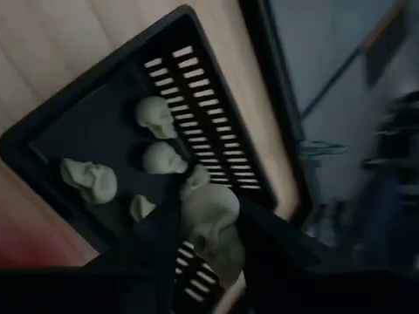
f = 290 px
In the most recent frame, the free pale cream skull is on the left.
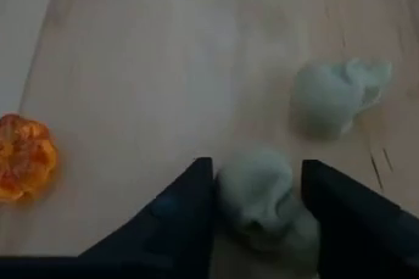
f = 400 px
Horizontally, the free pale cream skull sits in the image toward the right.
